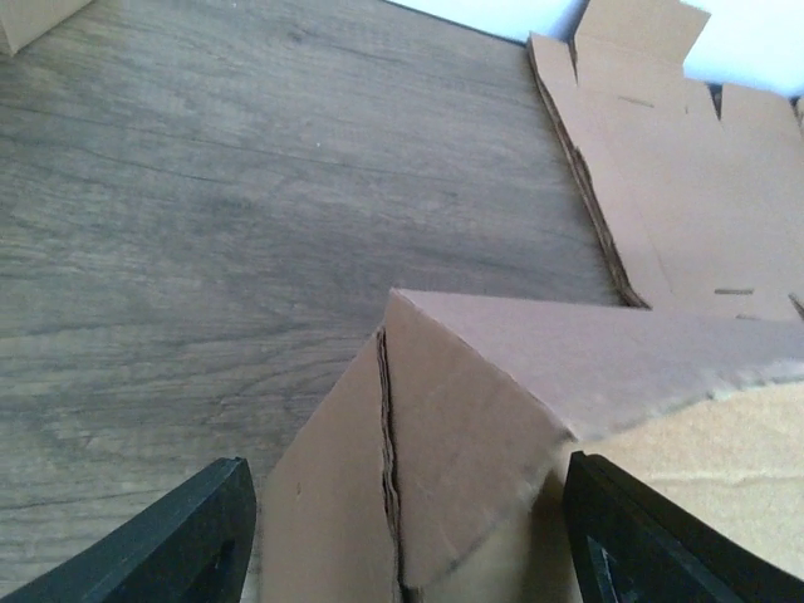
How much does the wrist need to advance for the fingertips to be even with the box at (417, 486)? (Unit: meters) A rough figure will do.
Close to 0.01 meters.
